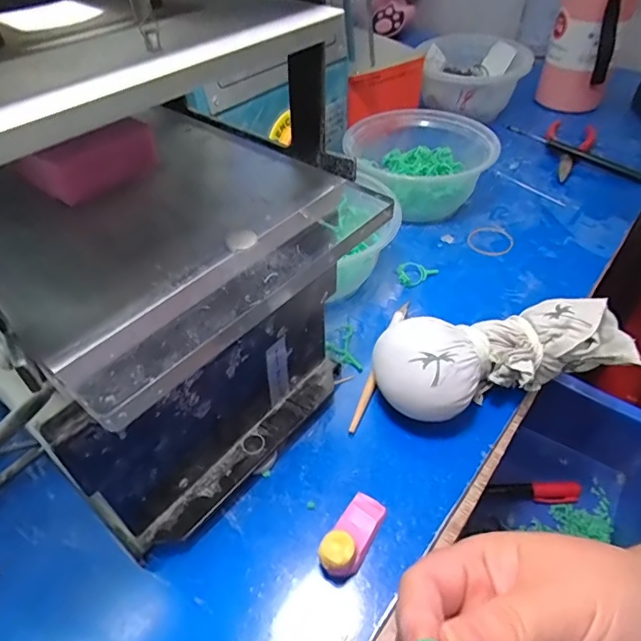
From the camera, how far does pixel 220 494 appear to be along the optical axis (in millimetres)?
254

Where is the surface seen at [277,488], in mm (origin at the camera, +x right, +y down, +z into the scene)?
(-24, 94, 271)

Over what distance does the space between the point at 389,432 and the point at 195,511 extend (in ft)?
0.393

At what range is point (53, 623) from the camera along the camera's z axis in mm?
228

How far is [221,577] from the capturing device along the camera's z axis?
239mm

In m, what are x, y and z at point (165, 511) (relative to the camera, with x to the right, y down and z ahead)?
(-0.079, 0.098, 0.247)

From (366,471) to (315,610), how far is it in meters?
0.075

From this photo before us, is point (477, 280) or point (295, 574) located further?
point (477, 280)

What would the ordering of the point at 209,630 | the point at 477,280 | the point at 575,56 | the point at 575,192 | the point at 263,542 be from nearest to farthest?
1. the point at 209,630
2. the point at 263,542
3. the point at 477,280
4. the point at 575,192
5. the point at 575,56

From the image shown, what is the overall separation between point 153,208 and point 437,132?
36.1cm

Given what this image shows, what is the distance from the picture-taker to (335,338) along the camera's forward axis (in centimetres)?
34.6

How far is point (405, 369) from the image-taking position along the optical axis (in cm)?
27.4

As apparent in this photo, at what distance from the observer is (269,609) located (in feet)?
0.753

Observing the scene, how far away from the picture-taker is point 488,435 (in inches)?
11.56

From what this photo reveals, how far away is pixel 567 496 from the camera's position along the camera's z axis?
1.317 feet

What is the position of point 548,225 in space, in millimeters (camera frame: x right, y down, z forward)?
(208, -87, 439)

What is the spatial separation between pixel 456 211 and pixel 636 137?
0.899 ft

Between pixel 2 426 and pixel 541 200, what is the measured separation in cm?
47.2

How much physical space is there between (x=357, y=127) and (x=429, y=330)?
252 mm

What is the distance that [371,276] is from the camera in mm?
391

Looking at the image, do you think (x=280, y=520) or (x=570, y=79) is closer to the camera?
(x=280, y=520)

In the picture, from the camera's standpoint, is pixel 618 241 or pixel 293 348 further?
pixel 618 241

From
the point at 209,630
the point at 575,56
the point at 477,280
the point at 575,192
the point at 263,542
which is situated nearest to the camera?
the point at 209,630
